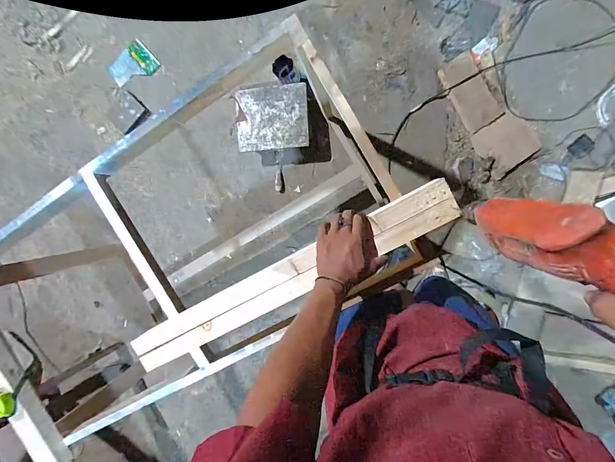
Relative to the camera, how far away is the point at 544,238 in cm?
24.8

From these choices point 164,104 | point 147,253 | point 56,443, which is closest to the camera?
point 147,253

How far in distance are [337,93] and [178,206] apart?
1203 millimetres

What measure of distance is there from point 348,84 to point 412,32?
326mm

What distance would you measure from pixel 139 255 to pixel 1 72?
178.7 centimetres

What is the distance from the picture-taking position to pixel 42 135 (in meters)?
1.582

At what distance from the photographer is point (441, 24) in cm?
125.0

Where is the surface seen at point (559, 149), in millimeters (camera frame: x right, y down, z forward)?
(1041, -335, 1234)

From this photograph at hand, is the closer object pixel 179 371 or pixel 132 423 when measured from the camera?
pixel 179 371

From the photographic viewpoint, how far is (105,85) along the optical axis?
1.565 m

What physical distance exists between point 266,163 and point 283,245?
1.298ft

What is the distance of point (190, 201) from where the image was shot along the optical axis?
1.565 m

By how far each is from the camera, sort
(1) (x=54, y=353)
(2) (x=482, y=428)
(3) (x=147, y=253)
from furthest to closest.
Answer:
1. (1) (x=54, y=353)
2. (3) (x=147, y=253)
3. (2) (x=482, y=428)

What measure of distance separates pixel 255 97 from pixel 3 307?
1635 mm

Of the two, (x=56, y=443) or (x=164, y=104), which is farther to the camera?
(x=164, y=104)

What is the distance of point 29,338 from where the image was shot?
164.9 centimetres

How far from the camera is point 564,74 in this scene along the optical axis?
1.192 metres

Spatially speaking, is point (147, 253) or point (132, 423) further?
point (132, 423)

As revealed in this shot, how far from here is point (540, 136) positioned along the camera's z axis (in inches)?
49.23

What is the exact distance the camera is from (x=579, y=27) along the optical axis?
1.178 metres

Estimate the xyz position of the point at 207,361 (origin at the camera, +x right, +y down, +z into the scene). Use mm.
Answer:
(-239, 311, 716)

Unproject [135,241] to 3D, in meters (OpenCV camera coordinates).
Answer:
(-0.401, 0.024, 0.696)

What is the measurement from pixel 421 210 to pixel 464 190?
90.6 centimetres
